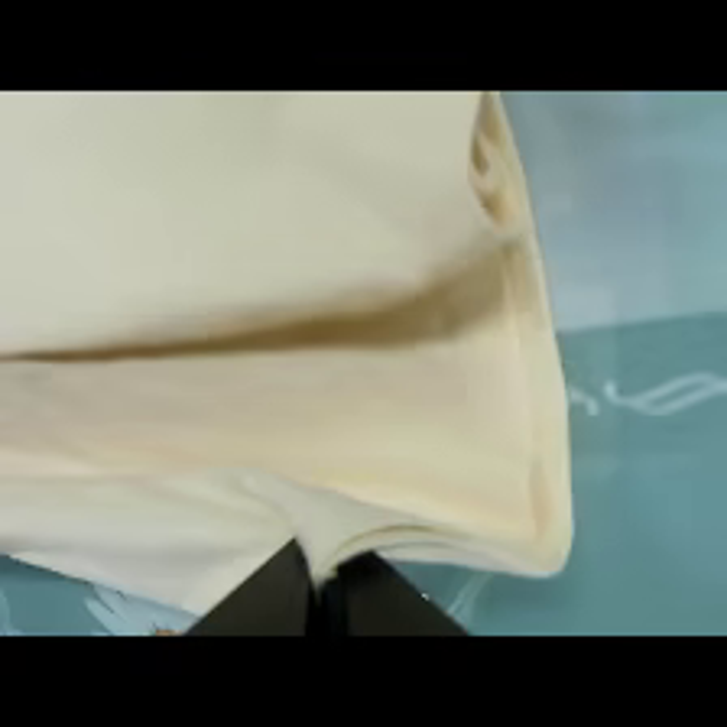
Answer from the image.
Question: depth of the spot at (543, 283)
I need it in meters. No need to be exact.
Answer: Roughly 0.20 meters.

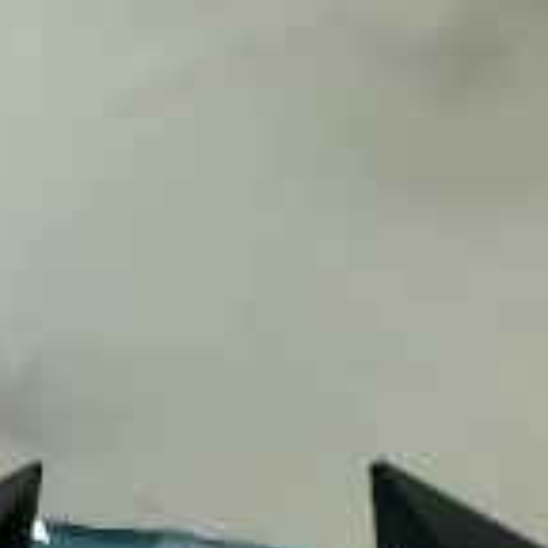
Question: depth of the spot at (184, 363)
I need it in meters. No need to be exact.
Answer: Roughly 0.35 meters.

